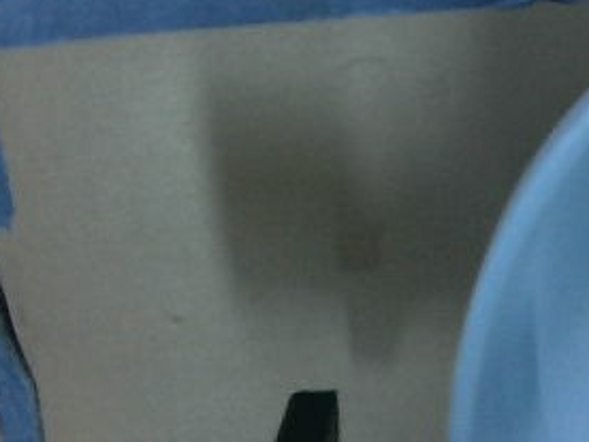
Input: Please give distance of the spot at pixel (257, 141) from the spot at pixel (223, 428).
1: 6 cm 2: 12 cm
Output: 1
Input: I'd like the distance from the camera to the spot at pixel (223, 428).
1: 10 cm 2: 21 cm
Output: 2
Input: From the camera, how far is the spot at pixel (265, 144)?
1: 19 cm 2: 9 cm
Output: 1
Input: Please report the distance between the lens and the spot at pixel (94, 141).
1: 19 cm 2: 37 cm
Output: 1
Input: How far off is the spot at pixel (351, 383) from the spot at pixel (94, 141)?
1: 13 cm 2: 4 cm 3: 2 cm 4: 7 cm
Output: 4
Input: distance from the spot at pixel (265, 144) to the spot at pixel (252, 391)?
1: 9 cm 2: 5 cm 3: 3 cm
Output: 2
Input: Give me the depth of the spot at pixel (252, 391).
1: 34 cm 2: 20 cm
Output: 2
